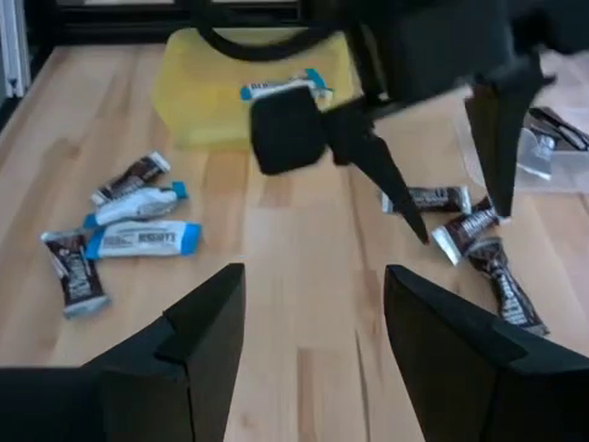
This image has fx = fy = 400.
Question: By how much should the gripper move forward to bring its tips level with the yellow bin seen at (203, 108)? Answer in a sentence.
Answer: Only counting the approach direction, the yellow bin seen at (203, 108) is forward of the fingertip plane by 27.9 cm.

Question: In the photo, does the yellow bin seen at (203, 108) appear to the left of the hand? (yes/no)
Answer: yes

